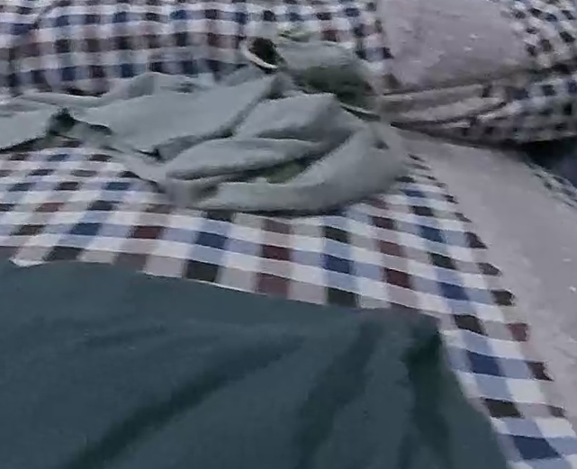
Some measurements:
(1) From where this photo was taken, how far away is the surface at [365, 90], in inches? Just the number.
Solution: 29.6
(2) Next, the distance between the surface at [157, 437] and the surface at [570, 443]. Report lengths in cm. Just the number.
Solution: 22.2
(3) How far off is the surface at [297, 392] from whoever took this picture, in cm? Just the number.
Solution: 23.2
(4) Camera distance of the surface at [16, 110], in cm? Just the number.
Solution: 70.4
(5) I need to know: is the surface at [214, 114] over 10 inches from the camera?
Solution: Yep.
